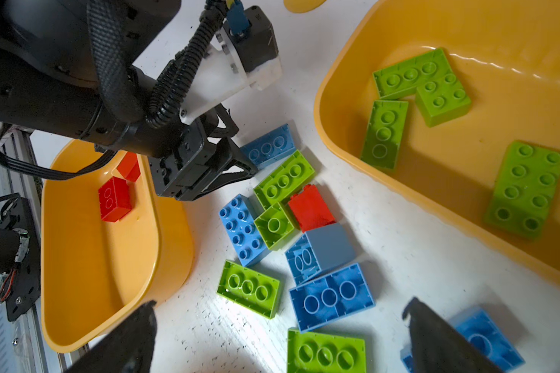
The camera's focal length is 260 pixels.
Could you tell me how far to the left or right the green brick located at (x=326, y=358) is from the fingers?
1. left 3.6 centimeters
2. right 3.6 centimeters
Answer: 2. right 3.6 centimeters
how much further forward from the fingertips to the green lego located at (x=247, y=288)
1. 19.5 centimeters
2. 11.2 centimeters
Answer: 2. 11.2 centimeters
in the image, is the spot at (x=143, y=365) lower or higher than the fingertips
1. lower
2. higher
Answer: 1. lower
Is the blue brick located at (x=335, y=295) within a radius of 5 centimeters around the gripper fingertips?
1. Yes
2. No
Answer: 2. No
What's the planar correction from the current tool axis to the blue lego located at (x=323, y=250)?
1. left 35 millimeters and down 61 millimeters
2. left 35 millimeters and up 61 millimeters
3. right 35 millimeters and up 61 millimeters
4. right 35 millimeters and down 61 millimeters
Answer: 4. right 35 millimeters and down 61 millimeters
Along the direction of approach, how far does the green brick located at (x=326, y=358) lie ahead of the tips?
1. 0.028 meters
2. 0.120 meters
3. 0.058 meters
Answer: 3. 0.058 meters
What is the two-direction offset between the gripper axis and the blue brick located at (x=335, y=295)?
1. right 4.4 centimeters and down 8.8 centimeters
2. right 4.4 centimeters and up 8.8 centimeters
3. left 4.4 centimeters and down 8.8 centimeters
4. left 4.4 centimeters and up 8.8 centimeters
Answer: 1. right 4.4 centimeters and down 8.8 centimeters
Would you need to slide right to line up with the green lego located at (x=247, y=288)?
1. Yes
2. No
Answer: 2. No
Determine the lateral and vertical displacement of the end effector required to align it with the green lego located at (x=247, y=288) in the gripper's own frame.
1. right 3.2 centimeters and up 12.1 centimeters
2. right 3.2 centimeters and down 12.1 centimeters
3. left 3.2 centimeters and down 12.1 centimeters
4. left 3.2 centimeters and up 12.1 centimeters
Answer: 3. left 3.2 centimeters and down 12.1 centimeters
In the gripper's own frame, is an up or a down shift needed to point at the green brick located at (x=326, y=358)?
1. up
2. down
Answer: 2. down
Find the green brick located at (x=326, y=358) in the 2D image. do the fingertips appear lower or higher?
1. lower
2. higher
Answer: 2. higher
